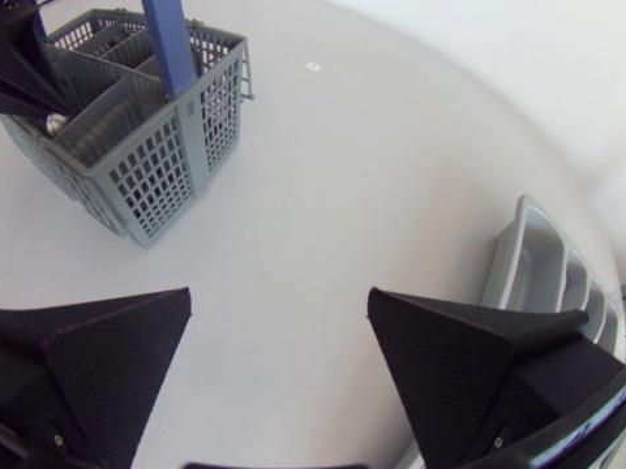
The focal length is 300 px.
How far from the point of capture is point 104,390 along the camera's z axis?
4.6cm

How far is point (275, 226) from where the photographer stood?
0.825 feet

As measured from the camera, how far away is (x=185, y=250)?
0.226 m

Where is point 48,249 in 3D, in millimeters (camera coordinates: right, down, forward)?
(-240, 18, 192)

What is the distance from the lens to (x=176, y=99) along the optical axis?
0.141 metres

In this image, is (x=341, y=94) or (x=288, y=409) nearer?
(x=288, y=409)

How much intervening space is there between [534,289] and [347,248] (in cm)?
22.8

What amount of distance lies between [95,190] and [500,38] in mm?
640

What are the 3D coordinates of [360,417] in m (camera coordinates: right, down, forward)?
(0.041, 0.144, 0.200)

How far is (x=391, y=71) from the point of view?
399 millimetres

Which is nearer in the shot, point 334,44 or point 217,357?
point 217,357

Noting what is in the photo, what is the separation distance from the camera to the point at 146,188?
165mm

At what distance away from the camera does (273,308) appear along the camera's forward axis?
0.731ft

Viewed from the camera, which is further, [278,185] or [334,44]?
[334,44]

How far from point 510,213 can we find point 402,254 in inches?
7.63

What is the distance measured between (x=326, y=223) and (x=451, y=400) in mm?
212

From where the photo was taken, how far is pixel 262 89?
321 millimetres

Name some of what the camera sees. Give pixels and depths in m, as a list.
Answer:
- organizer (535, 258): 0.285 m
- basket (155, 166): 0.156 m
